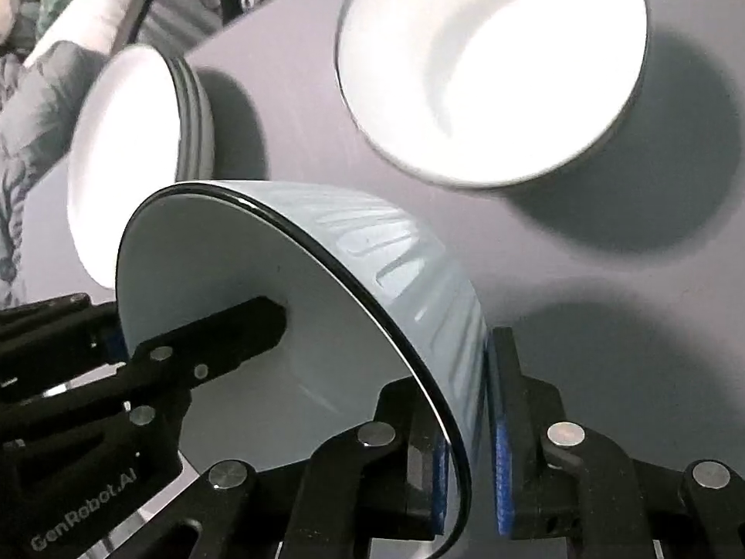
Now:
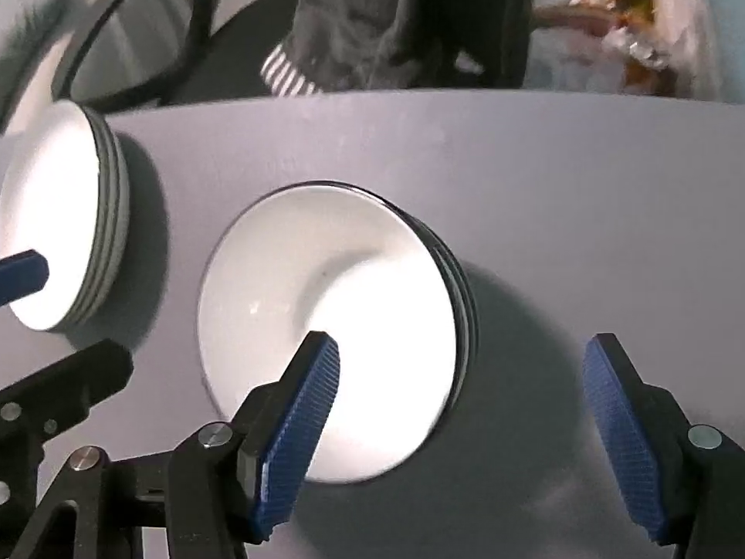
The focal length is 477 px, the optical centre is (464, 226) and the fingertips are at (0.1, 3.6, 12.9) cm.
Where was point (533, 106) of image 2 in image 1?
out of view
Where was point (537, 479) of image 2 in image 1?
[715, 210]
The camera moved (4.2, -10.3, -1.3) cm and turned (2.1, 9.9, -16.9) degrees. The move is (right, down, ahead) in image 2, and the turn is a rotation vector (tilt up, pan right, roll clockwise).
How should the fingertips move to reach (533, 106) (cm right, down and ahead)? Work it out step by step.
In image 1: out of view, so can't triangulate
Depth by eye ≈ 25.5 cm
Right of the camera ≈ 3.8 cm
Down from the camera ≈ -6.6 cm
From the fingertips = (right, down, depth) - fingertips = (3.8, -6.6, 25.5) - (0.1, 3.6, 12.9) = (3.7, -10.2, 12.6) cm
Between the fingers? no
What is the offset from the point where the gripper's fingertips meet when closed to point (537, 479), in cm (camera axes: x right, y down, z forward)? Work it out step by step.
In image 1: (715, 210)
Lens distortion: too large to triangulate
Depth by eye ≈ 22.9 cm
Right of the camera ≈ 3.9 cm
Down from the camera ≈ 13.6 cm
From the fingertips = (right, down, depth) - fingertips = (3.9, 13.6, 22.9) - (0.1, 3.6, 12.9) = (3.8, 10.0, 10.0) cm
Between the fingers? no
